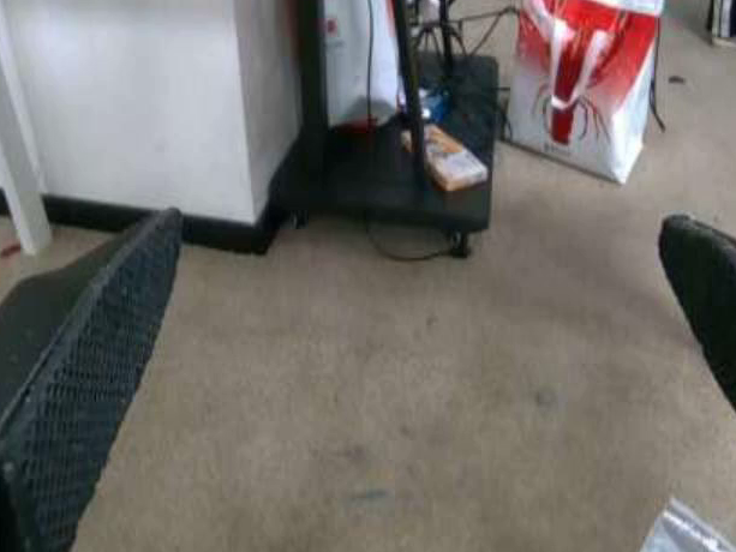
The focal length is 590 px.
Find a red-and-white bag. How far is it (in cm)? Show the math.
Location: (588, 30)
Edges: (516, 61), (650, 86)
Apparent size = sqrt((650 - 516)^2 + (86 - 61)^2) = 136 px
Physical size ≈ 28.0 cm
Depth = focal length * physical size / apparent size = 590 * 28.0 / 136 = 121.5 cm
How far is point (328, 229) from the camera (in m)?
1.15
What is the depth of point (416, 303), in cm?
99.7
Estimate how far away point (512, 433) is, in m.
0.80
